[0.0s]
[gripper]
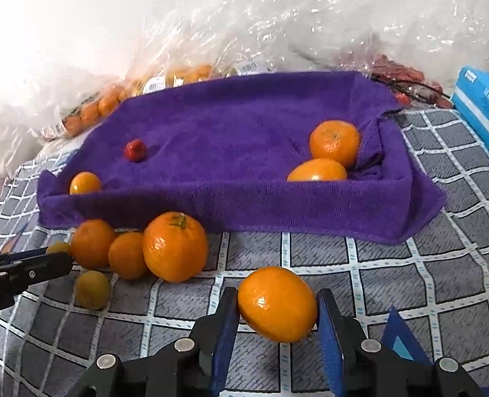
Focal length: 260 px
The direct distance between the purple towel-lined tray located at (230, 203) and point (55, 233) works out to 8.2in.
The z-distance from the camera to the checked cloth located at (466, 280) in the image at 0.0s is 4.3in.
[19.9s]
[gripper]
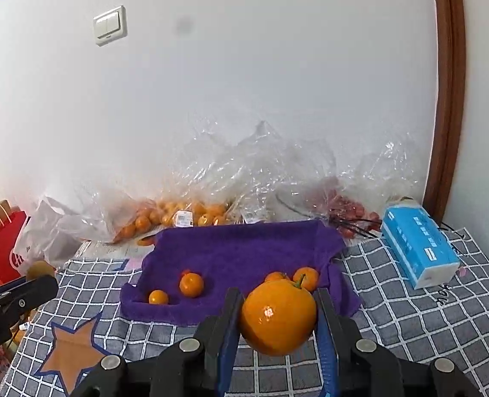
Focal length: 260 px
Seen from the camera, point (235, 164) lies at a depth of 22.8in.
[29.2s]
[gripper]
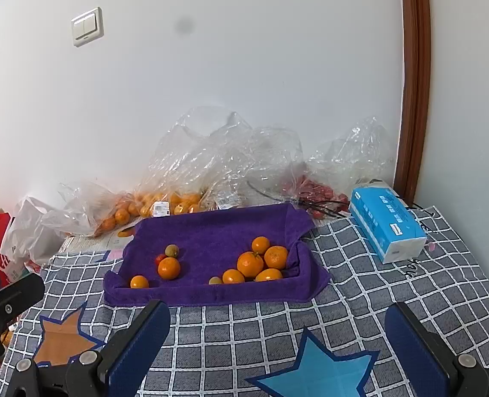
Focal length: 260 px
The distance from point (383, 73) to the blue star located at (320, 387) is 26.9in.
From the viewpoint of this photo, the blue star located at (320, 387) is 9.7in away.
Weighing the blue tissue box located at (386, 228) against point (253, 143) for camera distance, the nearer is the blue tissue box located at (386, 228).
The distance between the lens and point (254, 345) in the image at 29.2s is 12.4in.
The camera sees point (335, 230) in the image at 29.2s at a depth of 19.2in.
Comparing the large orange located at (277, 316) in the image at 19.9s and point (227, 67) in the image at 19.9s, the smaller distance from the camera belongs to the large orange located at (277, 316) in the image at 19.9s.
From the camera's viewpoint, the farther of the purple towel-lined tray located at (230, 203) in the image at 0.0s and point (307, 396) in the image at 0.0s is the purple towel-lined tray located at (230, 203) in the image at 0.0s.
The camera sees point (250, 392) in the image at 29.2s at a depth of 10.0in.
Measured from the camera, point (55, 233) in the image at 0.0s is 9.1in away.
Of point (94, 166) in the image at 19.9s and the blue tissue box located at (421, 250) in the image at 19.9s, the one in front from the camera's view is the blue tissue box located at (421, 250) in the image at 19.9s.
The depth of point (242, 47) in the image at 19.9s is 20.2in.
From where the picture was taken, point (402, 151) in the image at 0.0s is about 6.4in away.
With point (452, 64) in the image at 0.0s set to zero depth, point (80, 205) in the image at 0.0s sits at -3.0in.
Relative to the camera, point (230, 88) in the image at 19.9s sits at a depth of 21.9in.
